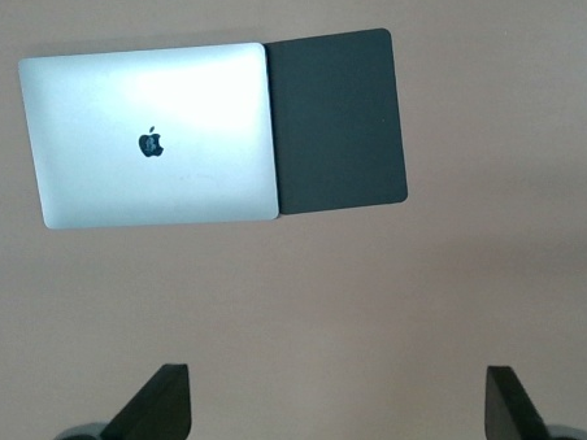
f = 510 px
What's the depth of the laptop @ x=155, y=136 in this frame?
24 in
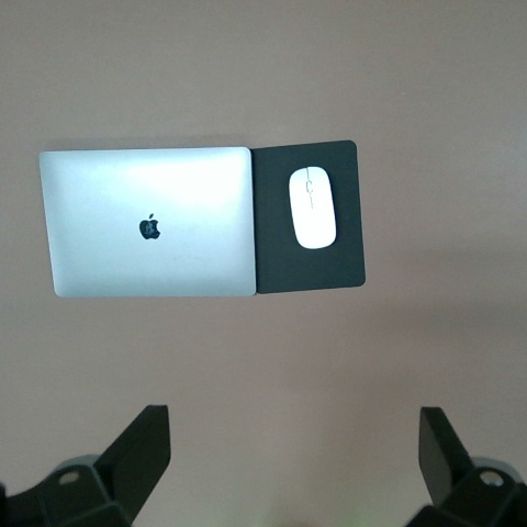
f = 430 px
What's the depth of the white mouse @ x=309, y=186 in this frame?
23 in
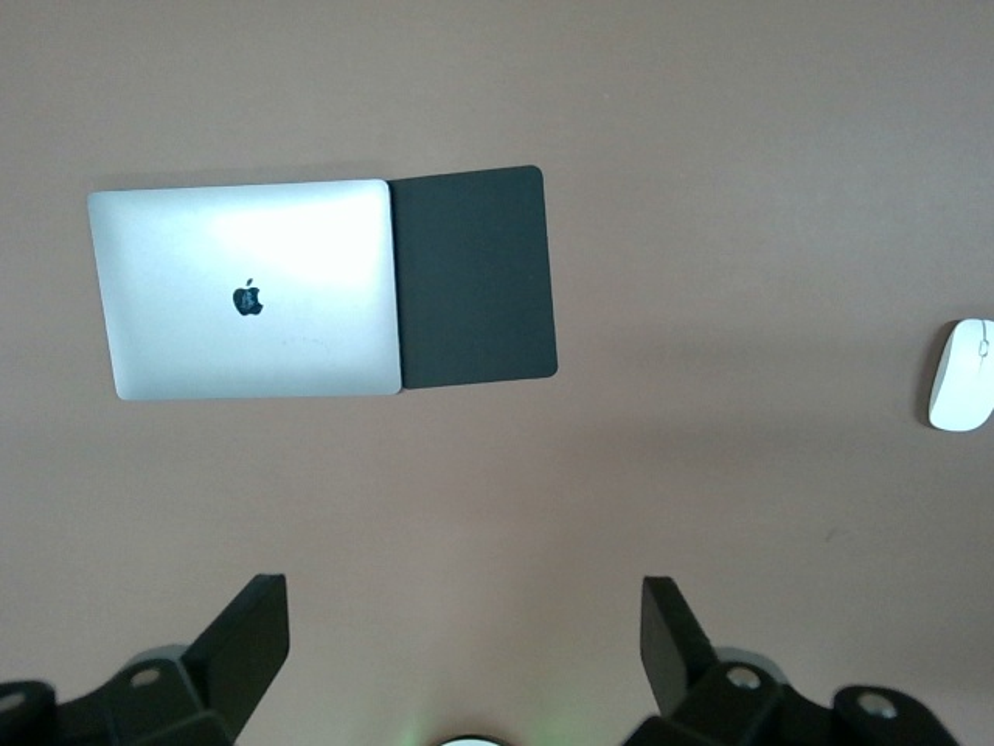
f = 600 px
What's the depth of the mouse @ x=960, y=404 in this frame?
23 in
